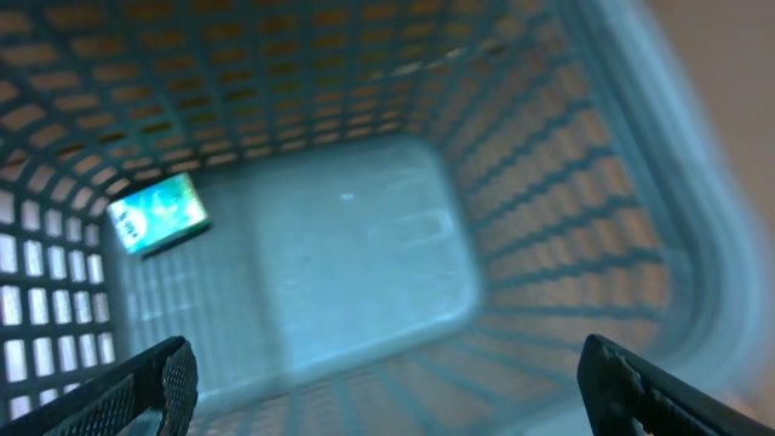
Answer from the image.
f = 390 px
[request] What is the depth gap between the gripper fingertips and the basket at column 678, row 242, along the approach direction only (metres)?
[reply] Around 0.108 m.
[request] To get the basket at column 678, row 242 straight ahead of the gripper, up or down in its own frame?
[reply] Down.
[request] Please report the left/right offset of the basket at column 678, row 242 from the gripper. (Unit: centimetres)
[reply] Right: 15.4 cm.
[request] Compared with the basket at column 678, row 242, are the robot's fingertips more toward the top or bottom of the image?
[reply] Bottom.
